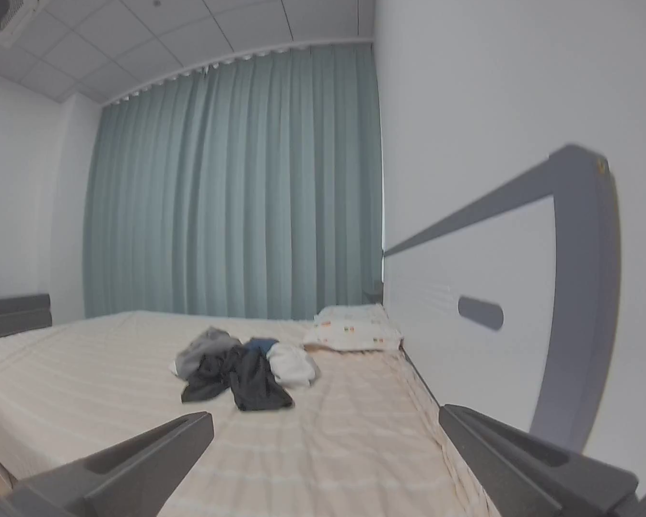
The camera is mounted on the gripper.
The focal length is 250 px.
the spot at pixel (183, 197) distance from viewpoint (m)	2.1
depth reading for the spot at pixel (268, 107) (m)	2.1
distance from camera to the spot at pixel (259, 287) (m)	2.0
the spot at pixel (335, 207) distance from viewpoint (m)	2.0
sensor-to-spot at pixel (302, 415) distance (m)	0.5
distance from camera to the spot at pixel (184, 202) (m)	2.1
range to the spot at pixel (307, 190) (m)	2.0
